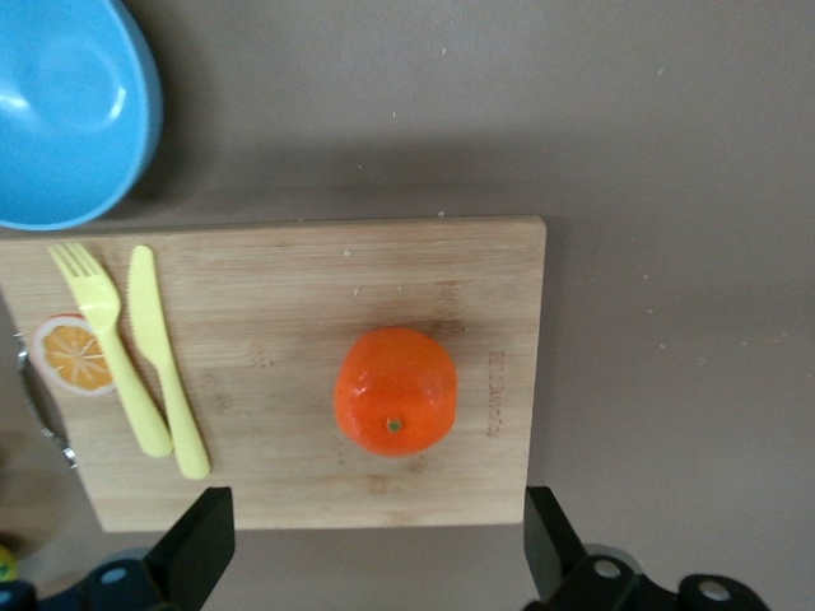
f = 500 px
the yellow fork side relative to gripper (left/right)	left
the orange side-to-side offset relative to the gripper (meters; use signs: + is right)	0.001
fingertips to the board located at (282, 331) (meters)	0.170
